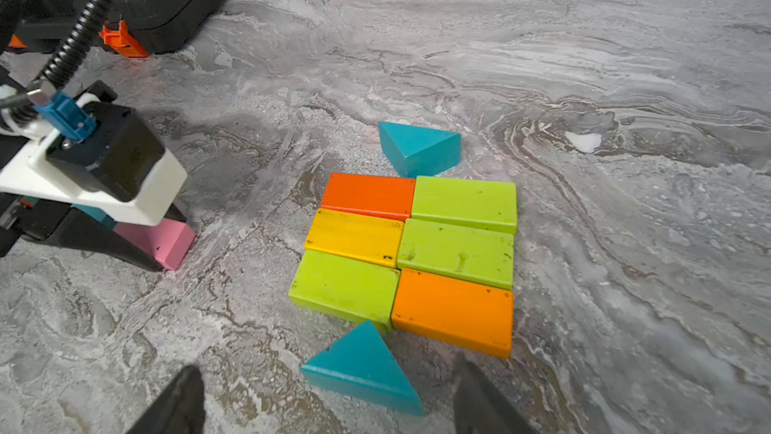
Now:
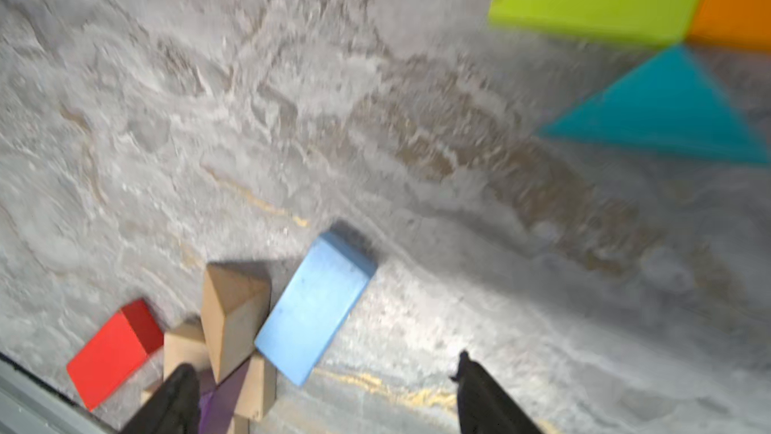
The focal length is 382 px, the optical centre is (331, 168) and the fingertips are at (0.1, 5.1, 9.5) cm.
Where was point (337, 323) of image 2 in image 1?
out of view
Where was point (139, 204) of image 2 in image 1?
out of view
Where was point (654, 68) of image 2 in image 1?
[357, 331]
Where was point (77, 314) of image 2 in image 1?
out of view
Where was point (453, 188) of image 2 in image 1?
[254, 432]
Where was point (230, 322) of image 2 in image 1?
out of view
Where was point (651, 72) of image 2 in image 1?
[356, 333]
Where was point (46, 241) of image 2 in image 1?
out of view
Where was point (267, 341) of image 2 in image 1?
out of view
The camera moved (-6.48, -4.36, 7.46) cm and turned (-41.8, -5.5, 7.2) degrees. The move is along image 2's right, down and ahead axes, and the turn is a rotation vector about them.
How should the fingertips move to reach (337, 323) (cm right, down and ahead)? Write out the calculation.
In image 1: out of view, so can't triangulate
Depth by eye ≈ 16.9 cm
Right of the camera ≈ 0.3 cm
Down from the camera ≈ 6.4 cm
From the fingertips = (right, down, depth) − fingertips = (0.3, 6.4, 16.9) − (0.1, 5.1, 9.5) = (0.2, 1.3, 7.4) cm
Would the fingertips close on that exact spot? no
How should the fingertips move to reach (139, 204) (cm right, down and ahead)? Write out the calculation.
In image 1: out of view, so can't triangulate
Depth by eye ≈ 22.0 cm
Right of the camera = (x − centre x) × depth ÷ focal length = (139 − 331) × 22.0 ÷ 382 = -11.1 cm
Down from the camera = (y − centre y) × depth ÷ focal length = (204 − 168) × 22.0 ÷ 382 = 2.1 cm
From the fingertips = (right, down, depth) − fingertips = (-11.1, 2.1, 22.0) − (0.1, 5.1, 9.5) = (-11.2, -3.0, 12.5) cm
Would the fingertips close on that exact spot? no
